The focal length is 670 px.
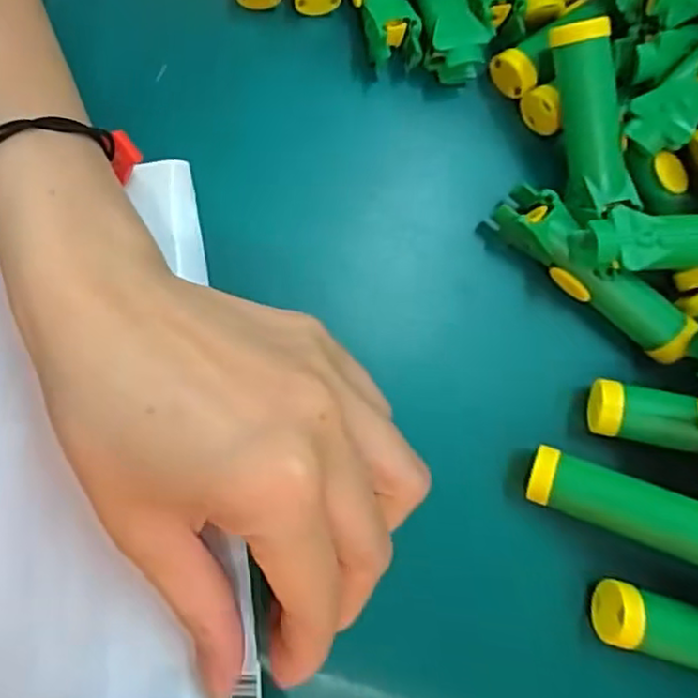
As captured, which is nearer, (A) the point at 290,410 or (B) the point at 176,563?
(A) the point at 290,410

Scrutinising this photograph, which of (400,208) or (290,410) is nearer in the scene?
(290,410)

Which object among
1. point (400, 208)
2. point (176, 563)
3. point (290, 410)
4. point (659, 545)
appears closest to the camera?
point (290, 410)

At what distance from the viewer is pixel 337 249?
31.3 centimetres

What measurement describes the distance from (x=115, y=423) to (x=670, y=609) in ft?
0.632

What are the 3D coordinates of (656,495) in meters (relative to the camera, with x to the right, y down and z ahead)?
(0.094, 0.043, 0.254)

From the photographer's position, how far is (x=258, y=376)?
0.184 meters

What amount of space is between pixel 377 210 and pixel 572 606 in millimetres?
165

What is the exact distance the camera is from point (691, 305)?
10.87 inches

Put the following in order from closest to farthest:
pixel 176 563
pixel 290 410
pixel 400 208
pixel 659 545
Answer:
pixel 290 410, pixel 176 563, pixel 659 545, pixel 400 208

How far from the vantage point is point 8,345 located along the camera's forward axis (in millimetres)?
237

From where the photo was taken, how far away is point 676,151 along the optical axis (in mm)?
272

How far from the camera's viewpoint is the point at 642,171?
27.6 cm

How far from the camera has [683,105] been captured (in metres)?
0.252

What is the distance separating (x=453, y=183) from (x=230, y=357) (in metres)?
0.149

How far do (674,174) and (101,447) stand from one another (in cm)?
22.9

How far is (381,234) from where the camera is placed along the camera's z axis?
0.305 metres

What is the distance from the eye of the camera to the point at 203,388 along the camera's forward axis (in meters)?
0.178

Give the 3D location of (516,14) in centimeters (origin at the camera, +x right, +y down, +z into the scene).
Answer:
(6.6, -13.6, 27.2)

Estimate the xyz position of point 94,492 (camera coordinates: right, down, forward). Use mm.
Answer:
(-71, 38, 184)

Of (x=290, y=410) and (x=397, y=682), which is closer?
(x=290, y=410)

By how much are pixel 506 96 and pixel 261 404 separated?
0.182m

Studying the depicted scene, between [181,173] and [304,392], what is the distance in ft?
0.380
